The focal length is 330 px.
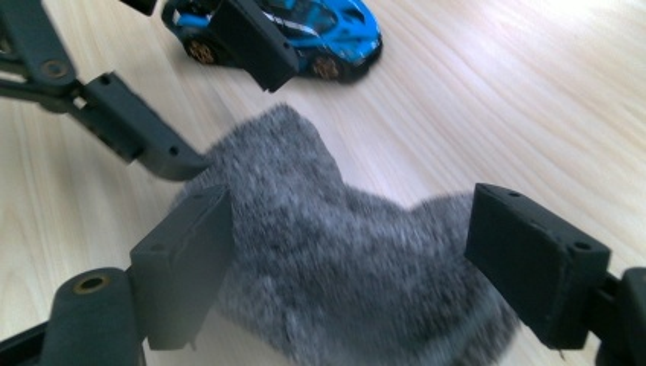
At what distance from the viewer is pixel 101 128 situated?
9.6 centimetres

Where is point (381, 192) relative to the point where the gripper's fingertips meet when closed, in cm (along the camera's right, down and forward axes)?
(2.4, -0.1, 7.1)

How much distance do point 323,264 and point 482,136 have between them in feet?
0.481

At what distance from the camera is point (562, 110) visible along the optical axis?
20.4cm

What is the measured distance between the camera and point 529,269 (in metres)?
0.070

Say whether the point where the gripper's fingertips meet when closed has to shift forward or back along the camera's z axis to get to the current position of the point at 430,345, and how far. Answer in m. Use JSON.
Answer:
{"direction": "back", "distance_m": 0.019}

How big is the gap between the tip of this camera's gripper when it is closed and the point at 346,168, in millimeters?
81

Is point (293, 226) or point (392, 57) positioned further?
point (392, 57)

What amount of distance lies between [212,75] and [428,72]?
0.497ft

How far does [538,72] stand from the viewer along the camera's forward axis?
221 mm

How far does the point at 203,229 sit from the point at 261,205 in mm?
35

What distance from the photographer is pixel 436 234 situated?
0.326 ft

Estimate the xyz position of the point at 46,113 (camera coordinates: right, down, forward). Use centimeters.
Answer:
(-19.0, -4.8, 22.7)

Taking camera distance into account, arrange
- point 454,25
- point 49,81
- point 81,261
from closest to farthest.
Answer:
point 49,81, point 81,261, point 454,25

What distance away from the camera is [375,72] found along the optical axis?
9.02 inches

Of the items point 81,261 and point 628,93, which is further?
point 628,93

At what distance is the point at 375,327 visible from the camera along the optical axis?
0.095 m

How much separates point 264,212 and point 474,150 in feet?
0.462

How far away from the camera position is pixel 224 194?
0.088 meters

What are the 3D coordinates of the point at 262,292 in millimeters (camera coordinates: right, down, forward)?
(-19, 34, 104)

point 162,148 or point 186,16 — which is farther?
point 186,16

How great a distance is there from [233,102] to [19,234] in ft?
0.465

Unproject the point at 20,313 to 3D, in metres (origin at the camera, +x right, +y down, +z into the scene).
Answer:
(-0.148, 0.064, 0.161)

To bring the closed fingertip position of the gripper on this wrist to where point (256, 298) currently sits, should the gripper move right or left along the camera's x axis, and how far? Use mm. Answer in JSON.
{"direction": "left", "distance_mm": 30}

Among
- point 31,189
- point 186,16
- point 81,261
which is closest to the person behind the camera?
point 81,261

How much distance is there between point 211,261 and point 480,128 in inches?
7.13

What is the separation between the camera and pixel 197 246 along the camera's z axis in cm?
7.1
